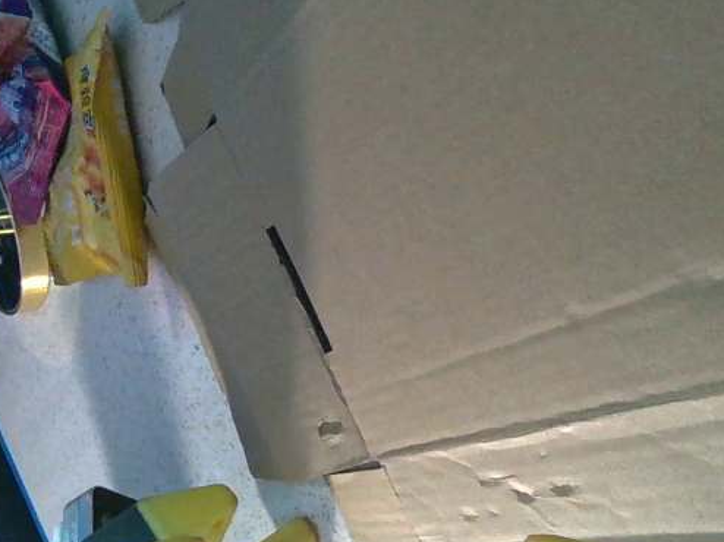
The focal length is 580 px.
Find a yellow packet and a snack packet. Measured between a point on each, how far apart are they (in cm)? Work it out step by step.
Yellow packet: at (94, 221), depth ~ 31.4 cm
Snack packet: at (9, 63), depth ~ 30.9 cm
Difference across the image ~ 9.7 cm
Depth difference = 31.4 - 30.9 = 0.5 cm
Distance = sqrt(difference across the image**2 + depth difference**2) = sqrt(9.7**2 + 0.5**2) = 9.7 cm
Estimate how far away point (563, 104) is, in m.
0.161
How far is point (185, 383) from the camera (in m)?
0.356
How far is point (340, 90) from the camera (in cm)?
21.2
